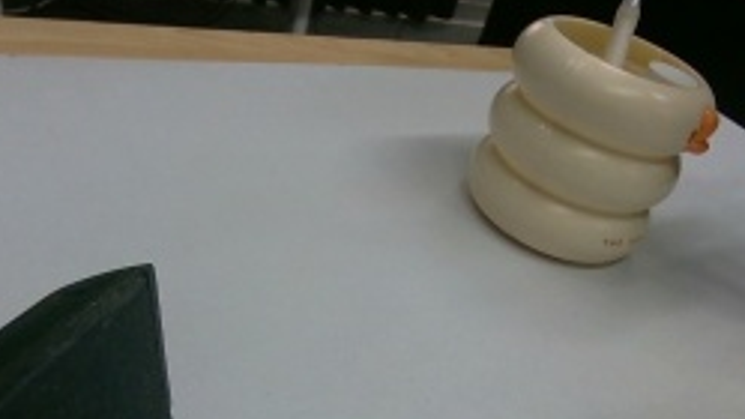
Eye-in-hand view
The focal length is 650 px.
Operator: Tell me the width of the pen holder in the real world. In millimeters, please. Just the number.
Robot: 96
